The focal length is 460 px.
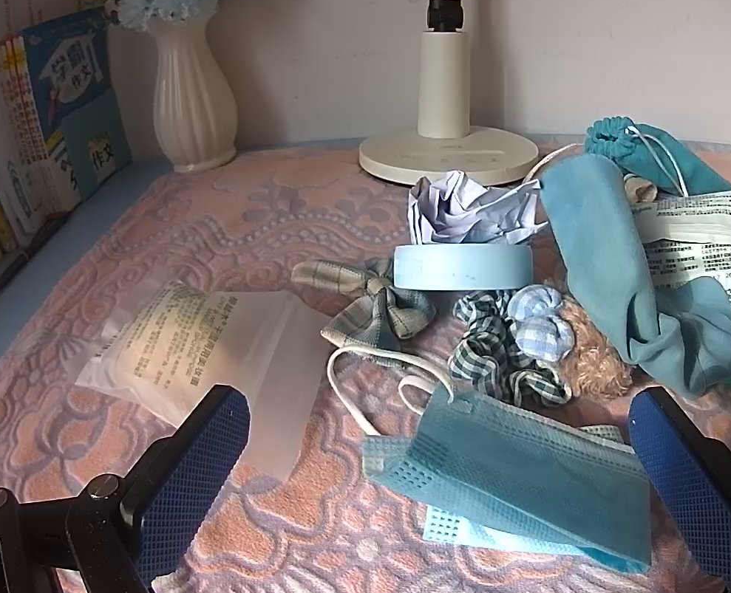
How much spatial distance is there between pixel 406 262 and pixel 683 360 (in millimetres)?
125

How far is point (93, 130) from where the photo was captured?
453 mm

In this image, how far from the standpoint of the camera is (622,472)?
5.24 inches

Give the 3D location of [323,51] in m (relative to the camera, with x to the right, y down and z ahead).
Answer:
(-0.053, -0.259, 0.436)

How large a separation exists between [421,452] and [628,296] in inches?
3.59

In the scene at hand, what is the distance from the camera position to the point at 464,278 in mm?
191

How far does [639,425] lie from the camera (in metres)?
0.095

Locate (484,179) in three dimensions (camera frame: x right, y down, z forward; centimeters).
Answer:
(8.7, -8.7, 32.1)

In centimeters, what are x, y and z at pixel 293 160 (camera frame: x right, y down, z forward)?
(-6.9, -12.3, 40.2)

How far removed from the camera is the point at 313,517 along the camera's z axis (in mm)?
154

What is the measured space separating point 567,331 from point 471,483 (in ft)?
0.256

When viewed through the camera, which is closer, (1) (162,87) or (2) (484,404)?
(2) (484,404)

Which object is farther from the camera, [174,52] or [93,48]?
[93,48]

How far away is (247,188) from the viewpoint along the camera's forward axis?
0.365m

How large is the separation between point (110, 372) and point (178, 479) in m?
0.132

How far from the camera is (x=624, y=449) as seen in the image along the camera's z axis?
141 millimetres

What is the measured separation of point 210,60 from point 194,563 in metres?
0.443

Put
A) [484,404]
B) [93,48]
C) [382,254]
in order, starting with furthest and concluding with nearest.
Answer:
[93,48], [382,254], [484,404]

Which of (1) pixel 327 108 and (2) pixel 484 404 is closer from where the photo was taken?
(2) pixel 484 404

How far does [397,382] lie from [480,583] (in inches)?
3.83

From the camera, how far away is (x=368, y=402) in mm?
194

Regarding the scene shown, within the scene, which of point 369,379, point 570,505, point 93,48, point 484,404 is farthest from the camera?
point 93,48

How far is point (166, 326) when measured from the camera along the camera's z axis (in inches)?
7.22
